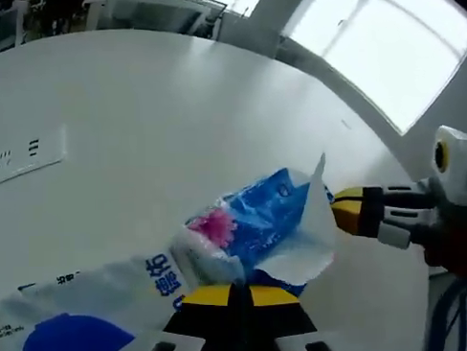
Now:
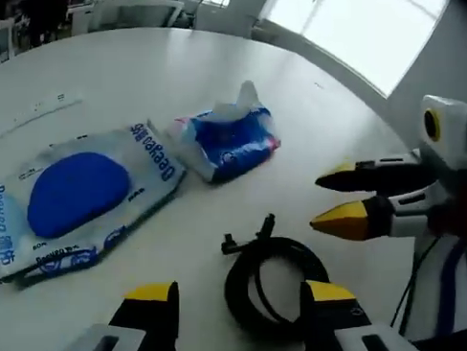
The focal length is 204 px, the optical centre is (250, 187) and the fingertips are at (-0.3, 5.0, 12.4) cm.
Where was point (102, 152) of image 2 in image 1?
[94, 313]
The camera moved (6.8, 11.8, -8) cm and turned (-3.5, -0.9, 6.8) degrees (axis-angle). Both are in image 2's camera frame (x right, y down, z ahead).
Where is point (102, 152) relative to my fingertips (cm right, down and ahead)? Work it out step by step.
In image 1: (94, 313)
Lens distortion: too large to triangulate
Depth by eye ≈ 17.3 cm
Right of the camera ≈ -15.7 cm
Down from the camera ≈ -3.7 cm
From the fingertips = (right, down, depth) - fingertips = (-15.7, -3.7, 17.3) - (-0.3, 5.0, 12.4) = (-15.4, -8.7, 4.9) cm
Would closing now pinch that exact spot? no
